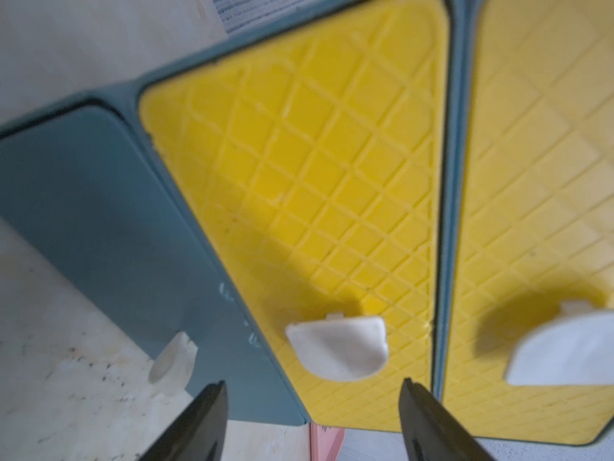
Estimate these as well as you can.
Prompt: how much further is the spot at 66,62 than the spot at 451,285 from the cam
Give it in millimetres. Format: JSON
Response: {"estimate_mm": 42}

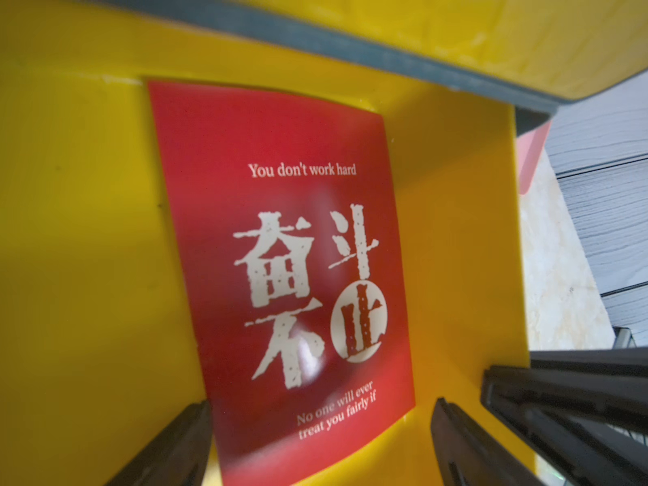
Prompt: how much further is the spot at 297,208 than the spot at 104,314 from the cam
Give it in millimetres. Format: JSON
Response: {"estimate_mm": 29}

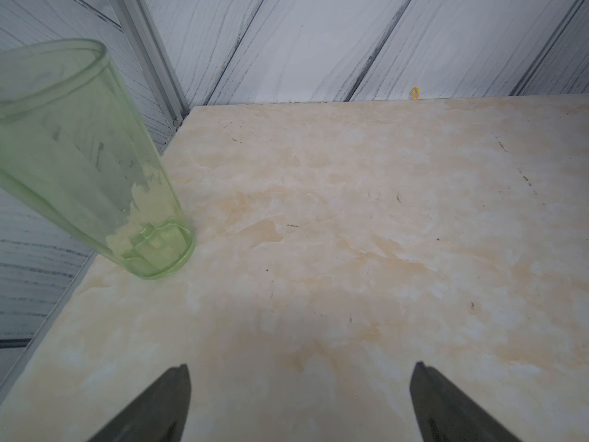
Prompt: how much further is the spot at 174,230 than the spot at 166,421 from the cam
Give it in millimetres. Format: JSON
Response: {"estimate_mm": 112}

